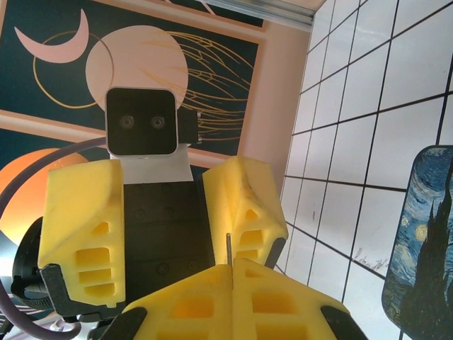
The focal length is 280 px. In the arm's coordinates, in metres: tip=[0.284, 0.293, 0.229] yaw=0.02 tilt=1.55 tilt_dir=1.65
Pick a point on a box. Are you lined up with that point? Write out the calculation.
Box: at (425, 234)
Going straight down, the gripper lands at: (232, 276)
Error right in the picture ~ -0.016 m (measured in the arm's xy plane; from this camera angle, the point appears right of the landing spot)
Error up in the picture ~ 0.077 m
Picture right, in the arm's axes = (cos(yaw), sin(yaw)) = (cos(0.02), sin(0.02)) = (1.000, 0.020)
Picture up, in the arm's axes = (-sin(yaw), cos(yaw)) = (-0.020, 1.000)
Move = error right * picture right + error up * picture up = -0.016 * (1.000, 0.020) + 0.077 * (-0.020, 1.000) = (-0.018, 0.077) m
Target = tip + move = (0.284, 0.293) + (-0.018, 0.077) = (0.266, 0.370) m
Length of the move = sqrt((-0.018)**2 + 0.077**2) = 0.079 m
Lined up (within 0.02 m)? 0.079 >= 0.02, so no
